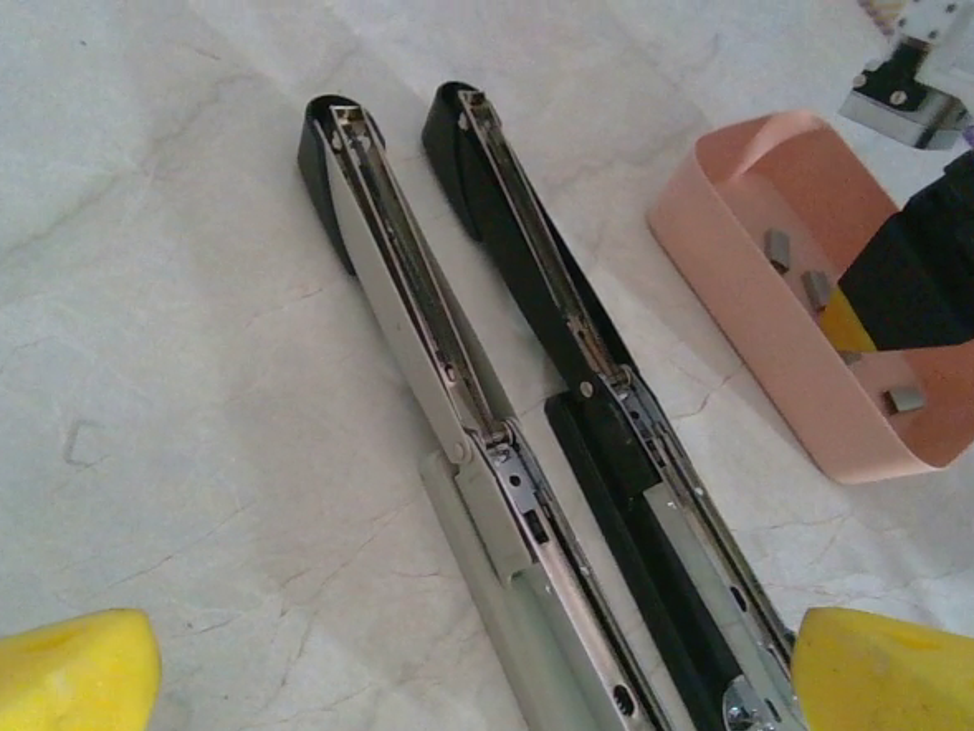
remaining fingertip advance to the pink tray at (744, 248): 0.212 meters
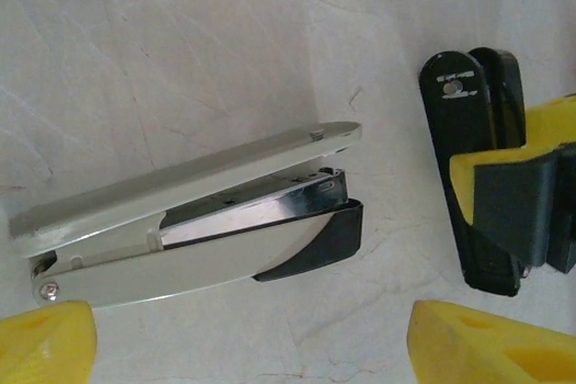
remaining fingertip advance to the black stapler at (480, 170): 0.122 meters
